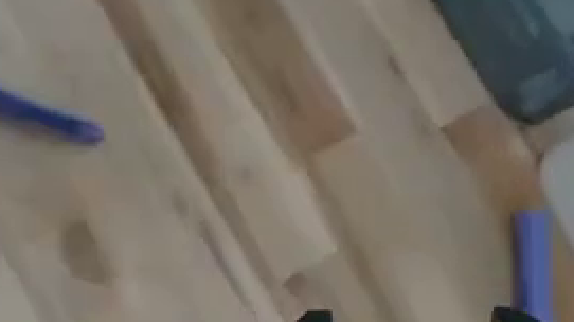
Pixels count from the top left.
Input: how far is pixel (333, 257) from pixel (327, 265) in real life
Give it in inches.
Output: About 0.2 in
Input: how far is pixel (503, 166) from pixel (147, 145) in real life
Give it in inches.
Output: About 7.7 in
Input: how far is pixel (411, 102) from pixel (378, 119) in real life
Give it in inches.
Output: About 0.9 in
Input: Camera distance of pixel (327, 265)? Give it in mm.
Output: About 350 mm
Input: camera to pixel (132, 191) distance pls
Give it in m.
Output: About 0.343 m
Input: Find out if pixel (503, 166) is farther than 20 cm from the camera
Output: Yes
